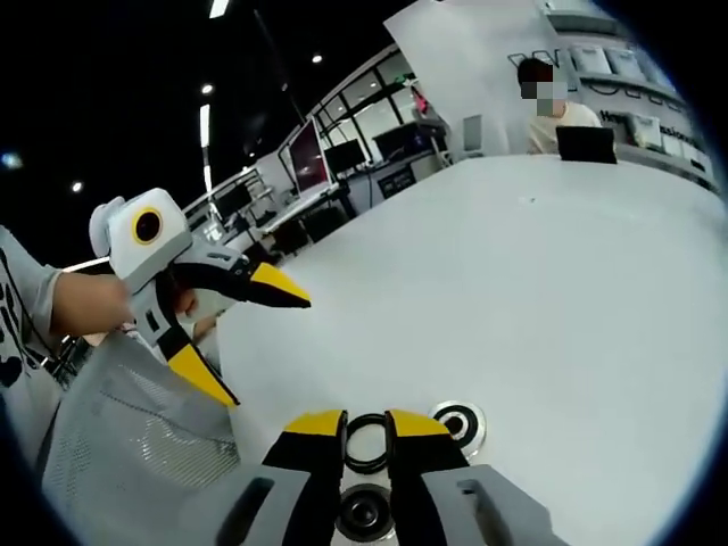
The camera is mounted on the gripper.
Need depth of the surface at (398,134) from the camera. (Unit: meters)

2.62 meters

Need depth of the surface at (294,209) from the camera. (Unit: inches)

25 inches

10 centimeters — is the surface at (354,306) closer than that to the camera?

nope

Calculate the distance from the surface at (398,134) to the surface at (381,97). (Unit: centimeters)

83 centimeters

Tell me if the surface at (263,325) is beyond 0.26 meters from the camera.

yep

